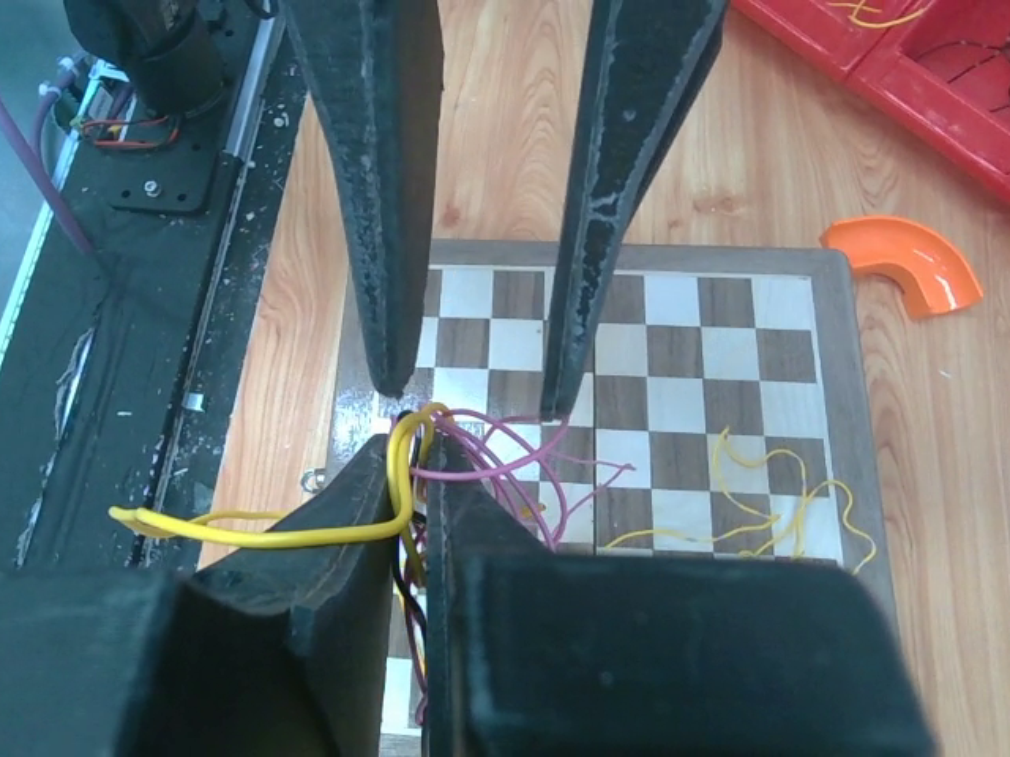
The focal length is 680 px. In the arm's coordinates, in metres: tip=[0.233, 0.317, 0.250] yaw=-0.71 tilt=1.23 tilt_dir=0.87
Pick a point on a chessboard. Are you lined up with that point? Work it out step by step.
Chessboard: pixel (726, 358)
Spot straight below the gripper: (439, 556)
Offset right in the image ≈ 0.159 m
Offset up in the image ≈ 0.101 m
Image right, in the arm's axes = (cos(yaw), sin(yaw)) = (cos(-0.71), sin(-0.71)) = (0.758, -0.652)
Image up, in the arm's axes = (-sin(yaw), cos(yaw)) = (0.652, 0.758)
Move = offset right × image right + offset up × image up = 0.159 × (0.758, -0.652) + 0.101 × (0.652, 0.758) = (0.186, -0.027) m
Target = tip + move = (0.233, 0.317) + (0.186, -0.027) = (0.419, 0.290) m
Distance to move = √(0.186² + (-0.027)²) = 0.188 m
Lined up (within 0.02 m)? 0.188 ≥ 0.02, so no
